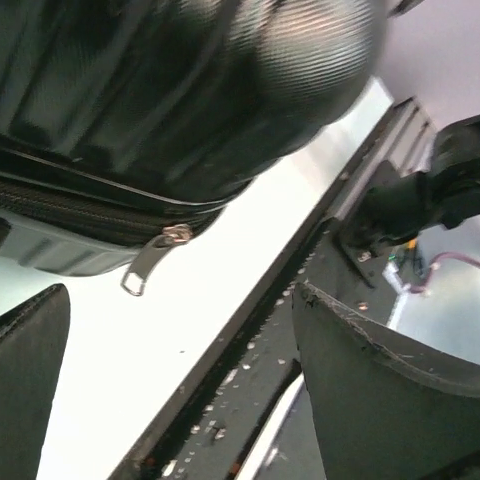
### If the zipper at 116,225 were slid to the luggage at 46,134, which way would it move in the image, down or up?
up

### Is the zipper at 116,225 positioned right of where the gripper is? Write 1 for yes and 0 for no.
0

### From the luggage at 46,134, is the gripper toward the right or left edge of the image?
right

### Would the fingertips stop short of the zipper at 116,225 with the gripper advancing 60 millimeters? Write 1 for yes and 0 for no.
0

